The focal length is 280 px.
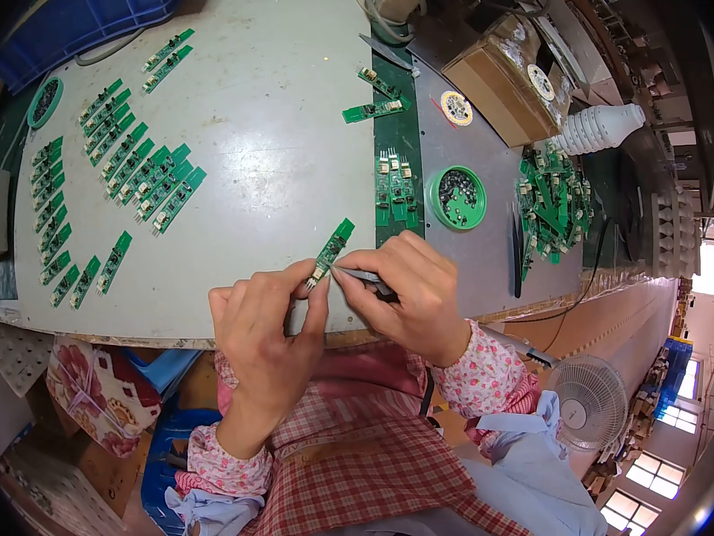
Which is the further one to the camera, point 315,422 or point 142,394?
point 142,394

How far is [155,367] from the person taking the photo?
1.640 ft

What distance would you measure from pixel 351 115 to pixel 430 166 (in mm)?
95

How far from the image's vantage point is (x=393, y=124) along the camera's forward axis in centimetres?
24.0

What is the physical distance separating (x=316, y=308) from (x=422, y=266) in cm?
8.8

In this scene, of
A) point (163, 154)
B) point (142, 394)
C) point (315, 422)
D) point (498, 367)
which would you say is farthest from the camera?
point (142, 394)

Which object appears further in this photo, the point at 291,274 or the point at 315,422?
the point at 315,422

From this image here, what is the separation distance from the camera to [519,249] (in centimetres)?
29.9

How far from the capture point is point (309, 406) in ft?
1.130

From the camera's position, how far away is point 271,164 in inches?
8.30

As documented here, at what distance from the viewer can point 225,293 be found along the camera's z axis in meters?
0.192

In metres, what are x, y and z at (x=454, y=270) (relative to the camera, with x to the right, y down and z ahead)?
(0.077, 0.002, 0.209)

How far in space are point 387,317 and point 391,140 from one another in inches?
6.45

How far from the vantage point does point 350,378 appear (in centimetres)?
38.6

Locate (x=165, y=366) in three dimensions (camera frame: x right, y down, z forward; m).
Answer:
(-0.488, 0.248, 0.539)

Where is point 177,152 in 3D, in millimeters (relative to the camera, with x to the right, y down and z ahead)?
(-154, -98, 182)

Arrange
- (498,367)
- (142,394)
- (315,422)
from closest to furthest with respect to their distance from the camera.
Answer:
(498,367), (315,422), (142,394)

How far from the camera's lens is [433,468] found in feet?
0.663

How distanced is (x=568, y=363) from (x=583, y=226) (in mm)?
499

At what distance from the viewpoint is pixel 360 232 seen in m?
0.238

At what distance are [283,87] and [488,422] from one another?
0.426 metres

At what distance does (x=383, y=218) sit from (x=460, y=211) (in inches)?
3.47
